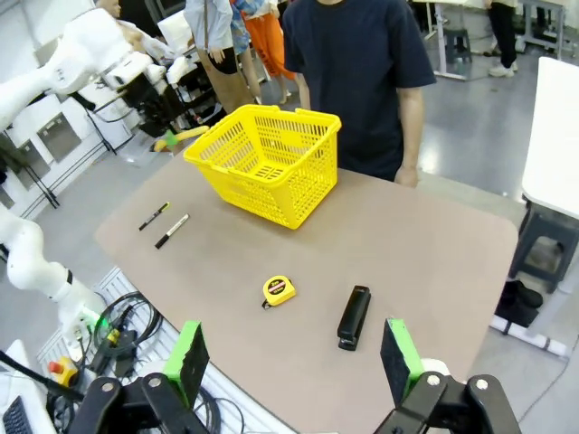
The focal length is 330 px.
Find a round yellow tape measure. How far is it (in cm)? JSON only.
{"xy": [278, 288], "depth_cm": 67.1}
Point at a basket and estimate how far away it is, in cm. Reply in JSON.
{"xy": [268, 158], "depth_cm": 99.1}
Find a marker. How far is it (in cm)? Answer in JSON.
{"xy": [164, 240], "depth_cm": 89.9}
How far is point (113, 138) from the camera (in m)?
3.665
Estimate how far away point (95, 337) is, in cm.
86.4
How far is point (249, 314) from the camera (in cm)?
66.8
